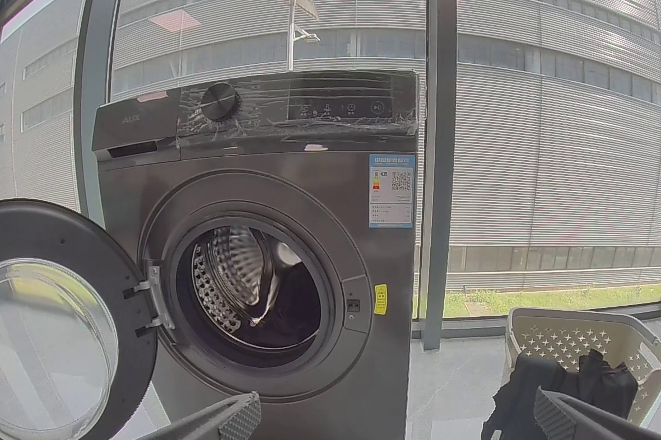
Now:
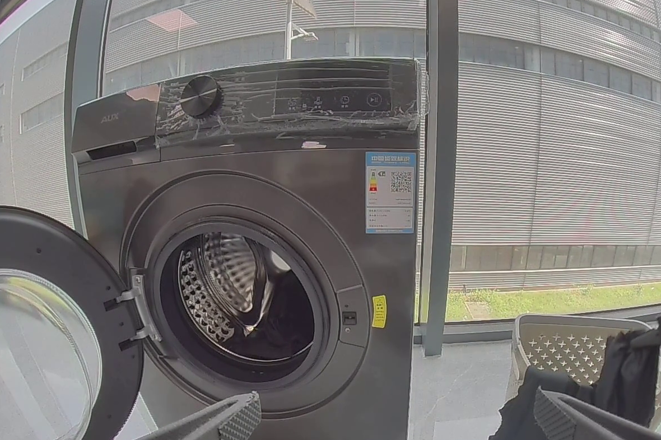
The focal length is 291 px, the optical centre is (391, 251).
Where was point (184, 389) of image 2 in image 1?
[194, 375]
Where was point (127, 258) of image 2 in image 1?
[144, 250]
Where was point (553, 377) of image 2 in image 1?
[542, 363]
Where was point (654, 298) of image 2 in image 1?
[651, 298]
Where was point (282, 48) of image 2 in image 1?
[283, 49]
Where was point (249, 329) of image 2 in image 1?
[255, 321]
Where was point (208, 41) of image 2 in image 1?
[217, 42]
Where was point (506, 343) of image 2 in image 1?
[501, 338]
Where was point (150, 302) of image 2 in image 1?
[165, 291]
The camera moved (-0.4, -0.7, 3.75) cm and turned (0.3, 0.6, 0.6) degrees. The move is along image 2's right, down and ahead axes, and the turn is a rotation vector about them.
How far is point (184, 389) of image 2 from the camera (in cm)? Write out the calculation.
Match in image 1: (194, 375)
Lens distortion: too large to triangulate
Depth ≈ 46.7 cm
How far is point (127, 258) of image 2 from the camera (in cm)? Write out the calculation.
Match in image 1: (144, 250)
Lens distortion: too large to triangulate
Depth ≈ 39.3 cm
